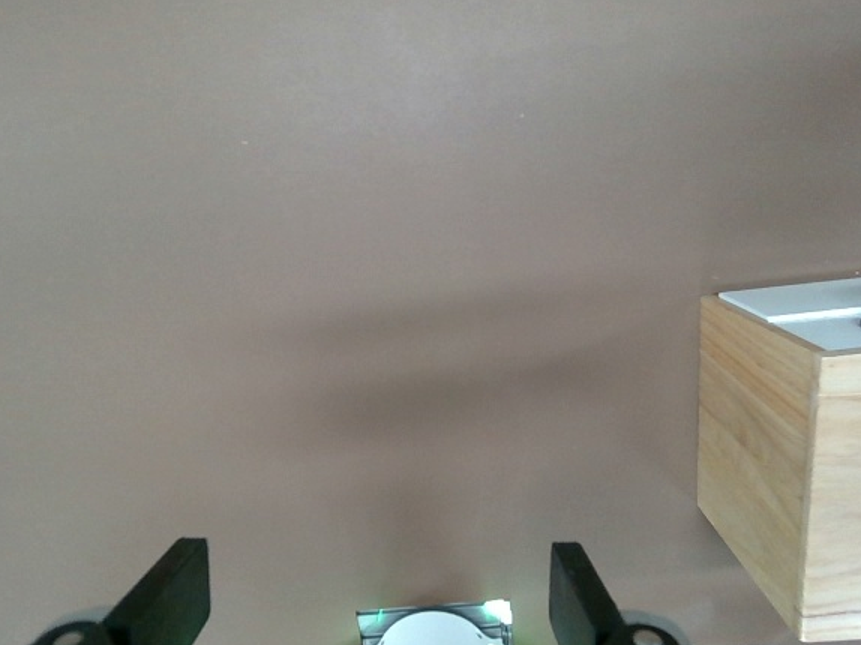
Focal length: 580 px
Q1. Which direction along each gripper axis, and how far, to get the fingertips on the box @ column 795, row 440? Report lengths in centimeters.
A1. Right 31.3 centimeters, down 5.0 centimeters and forward 29.6 centimeters

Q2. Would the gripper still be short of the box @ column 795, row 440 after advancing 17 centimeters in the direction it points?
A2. Yes

